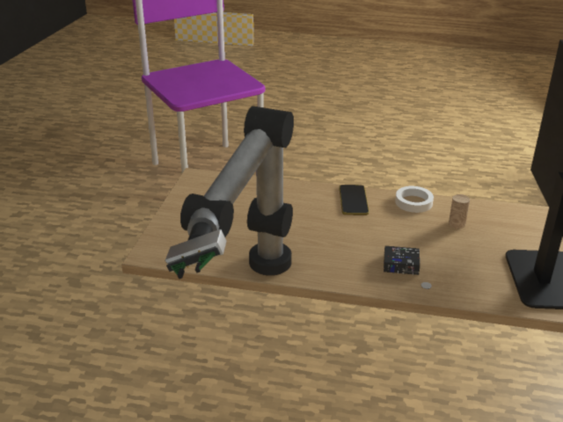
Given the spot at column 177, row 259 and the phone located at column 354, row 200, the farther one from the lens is the phone located at column 354, row 200.
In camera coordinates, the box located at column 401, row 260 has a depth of 1.68 metres.
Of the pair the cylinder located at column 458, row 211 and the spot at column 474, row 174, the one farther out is the spot at column 474, row 174.
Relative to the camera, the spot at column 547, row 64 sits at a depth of 4.57 metres.
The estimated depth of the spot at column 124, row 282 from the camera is 2.62 metres.
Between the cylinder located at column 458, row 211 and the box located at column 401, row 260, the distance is 0.25 metres.
